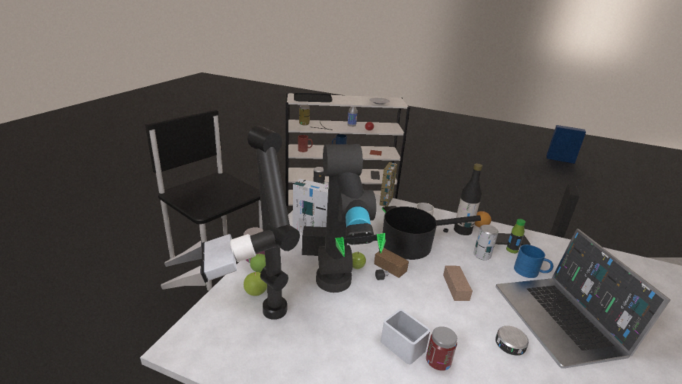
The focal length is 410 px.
depth of the can near <511, 340> About 3.7 feet.
What is the depth value of the bottle near <470, 202>? About 5.3 feet.
What's the depth to the bin near <409, 331>? About 3.8 feet.
Measure how far the surface at <108, 372> and the can near <511, 340> are from each other. About 5.4 feet.
Roughly how far is the box near <457, 283> from the bottle near <470, 202> in the actual scene? About 1.3 feet.
What's the z-distance of the box near <457, 283> from the camera? About 4.4 feet.
Give the depth of the surface at <628, 349> relative to the camera. About 3.8 feet.
